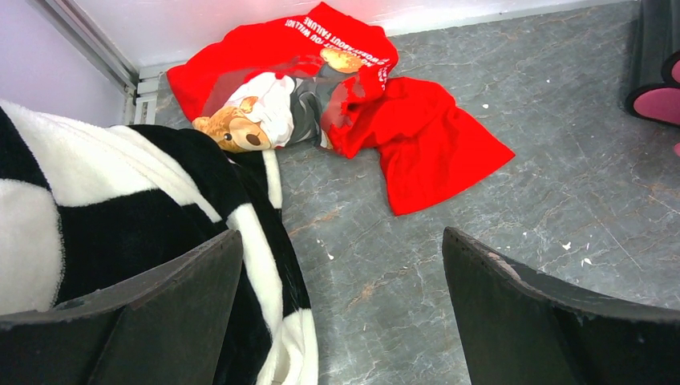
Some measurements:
Question: Should the hand be moved left or right to match up with the red cloth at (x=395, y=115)?
Answer: right

